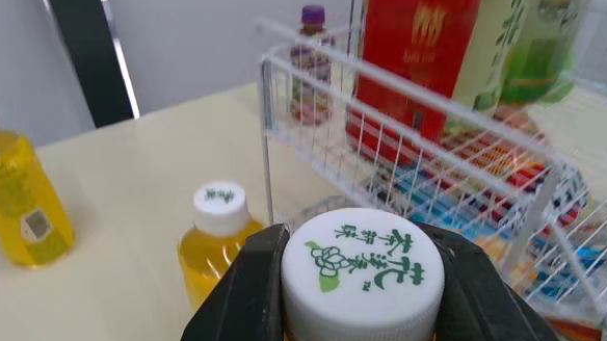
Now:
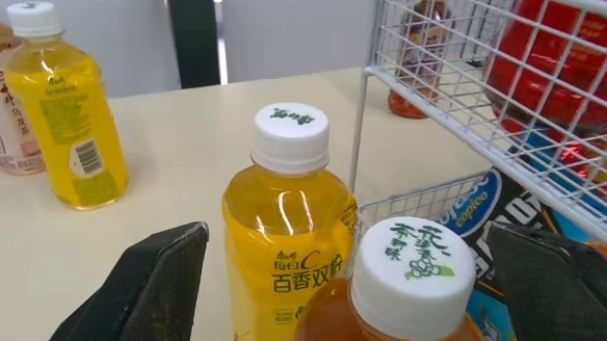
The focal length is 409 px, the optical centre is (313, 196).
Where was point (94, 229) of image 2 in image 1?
[55, 284]
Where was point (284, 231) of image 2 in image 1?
hidden
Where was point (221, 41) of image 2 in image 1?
[125, 70]
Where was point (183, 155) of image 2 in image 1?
[118, 198]
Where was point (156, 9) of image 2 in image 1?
[52, 50]
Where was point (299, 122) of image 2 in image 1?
[226, 199]
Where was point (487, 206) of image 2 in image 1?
hidden
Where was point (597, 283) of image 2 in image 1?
on the gripper
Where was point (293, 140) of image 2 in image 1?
[224, 215]
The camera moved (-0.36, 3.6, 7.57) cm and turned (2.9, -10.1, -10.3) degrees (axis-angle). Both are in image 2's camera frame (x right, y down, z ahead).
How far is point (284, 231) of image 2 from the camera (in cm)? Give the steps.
Match in image 1: hidden, so can't triangulate
Depth by eye ≈ 15.9 cm
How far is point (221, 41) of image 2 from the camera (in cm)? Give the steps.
Match in image 1: (125, 70)
Lens distortion: small
Corrected for the turn = (125, 70) rotated by (-2.9, 10.1, 10.3) degrees = (230, 76)
Shift in y = 76 - 41 = 35 px
Pixels from centre = 76 - 196 = -120 px
Depth = (focal length · move down - pixels from centre · move ahead) / shift = (409 · 3.6 - (-120) · 7.57) / 35 = (1472.4 - (-908.4)) / 35 = 2380.8 / 35 = 68.0 cm
